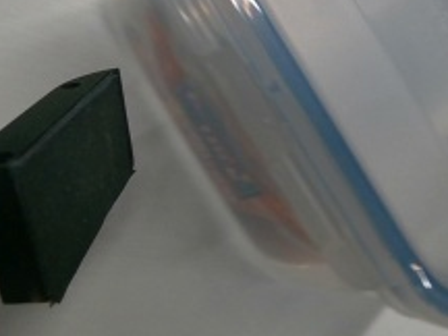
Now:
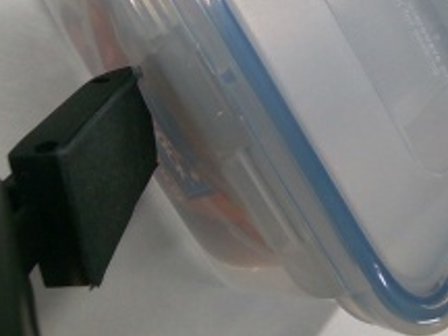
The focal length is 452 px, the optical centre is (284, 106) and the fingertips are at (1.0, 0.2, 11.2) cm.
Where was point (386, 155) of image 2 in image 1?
[425, 158]
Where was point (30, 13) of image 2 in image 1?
[96, 32]
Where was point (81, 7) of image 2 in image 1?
[142, 26]
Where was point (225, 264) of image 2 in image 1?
[275, 261]
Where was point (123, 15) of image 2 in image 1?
[179, 33]
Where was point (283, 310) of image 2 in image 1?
[331, 306]
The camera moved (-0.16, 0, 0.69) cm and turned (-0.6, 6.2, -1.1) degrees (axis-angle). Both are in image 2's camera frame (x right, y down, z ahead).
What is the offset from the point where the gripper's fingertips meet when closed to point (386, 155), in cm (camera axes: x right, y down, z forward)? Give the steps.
In image 1: (425, 158)
Lens distortion: small
With the camera's turn undone = (425, 158) rotated by (0.6, -6.2, 1.1) degrees = (372, 154)
Parallax in x = 372 - 386 = -14 px
Pixels from centre = 372 - 284 = 88 px
Depth = (focal length * move right - pixels from centre * move ahead) / parallax = (452 * (-0.16) - 88 * 0.69) / (-14) = (-72.32 - 60.72) / (-14) = -133.04 / (-14) = 9.5 cm
Right of the camera = (x - centre x) * depth / focal length = (386 - 284) * 9.5 / 452 = 2.1 cm
Down from the camera = (y - centre y) * depth / focal length = (155 - 106) * 9.5 / 452 = 1.0 cm
Offset = (right, down, depth) - fingertips = (2.1, 1.0, 9.5) - (1.0, 0.2, 11.2) = (1.1, 0.8, -1.7) cm
Between the fingers? yes
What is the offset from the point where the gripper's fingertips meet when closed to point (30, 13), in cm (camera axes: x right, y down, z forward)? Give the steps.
In image 1: (96, 32)
Lens distortion: small
With the camera's turn undone = (96, 32) rotated by (0.6, -6.2, 1.1) degrees = (37, 19)
Parallax in x = 37 - 30 = 7 px, too small to triangulate
Estimated depth: about 12.2 cm
Right of the camera = (x - centre x) * depth / focal length = (30 - 284) * 12.2 / 452 = -6.9 cm
Down from the camera = (y - centre y) * depth / focal length = (13 - 106) * 12.2 / 452 = -2.5 cm
Offset = (right, down, depth) - fingertips = (-6.9, -2.5, 12.2) - (1.0, 0.2, 11.2) = (-7.9, -2.7, 1.0) cm
Between the fingers? no
